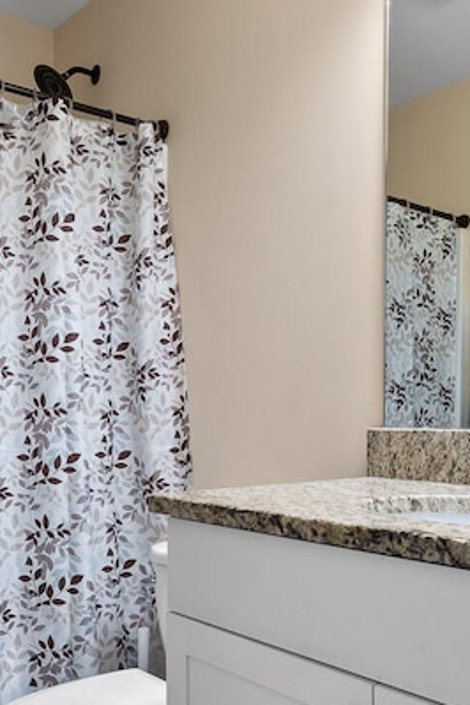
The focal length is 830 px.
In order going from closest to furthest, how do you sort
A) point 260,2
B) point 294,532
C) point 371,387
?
point 294,532
point 371,387
point 260,2

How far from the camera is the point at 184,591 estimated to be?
4.35ft

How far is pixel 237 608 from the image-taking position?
1.21 m

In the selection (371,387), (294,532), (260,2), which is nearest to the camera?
(294,532)

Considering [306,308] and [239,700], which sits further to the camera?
[306,308]

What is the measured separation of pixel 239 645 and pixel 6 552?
1.17m

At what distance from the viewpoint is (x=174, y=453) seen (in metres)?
2.37

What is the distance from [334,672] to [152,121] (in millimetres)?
1937

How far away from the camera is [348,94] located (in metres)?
1.91

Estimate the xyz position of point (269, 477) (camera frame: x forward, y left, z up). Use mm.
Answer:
(2069, -90, -322)

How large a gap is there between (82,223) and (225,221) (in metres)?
0.41

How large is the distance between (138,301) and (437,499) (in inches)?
50.6

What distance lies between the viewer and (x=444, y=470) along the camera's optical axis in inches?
65.2

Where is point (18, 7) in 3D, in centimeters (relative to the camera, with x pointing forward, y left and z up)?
(299, 73, 116)

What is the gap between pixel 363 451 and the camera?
183cm

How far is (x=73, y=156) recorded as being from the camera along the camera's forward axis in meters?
2.39

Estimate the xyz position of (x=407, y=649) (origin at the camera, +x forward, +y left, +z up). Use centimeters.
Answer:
(93, -20, -35)

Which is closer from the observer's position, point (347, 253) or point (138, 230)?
point (347, 253)

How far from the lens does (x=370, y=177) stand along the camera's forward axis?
6.08 feet

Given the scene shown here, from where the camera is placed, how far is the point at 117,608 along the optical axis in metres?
2.34

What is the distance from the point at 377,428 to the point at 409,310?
0.27 meters

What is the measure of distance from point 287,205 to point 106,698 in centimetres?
123

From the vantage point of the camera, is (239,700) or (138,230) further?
(138,230)
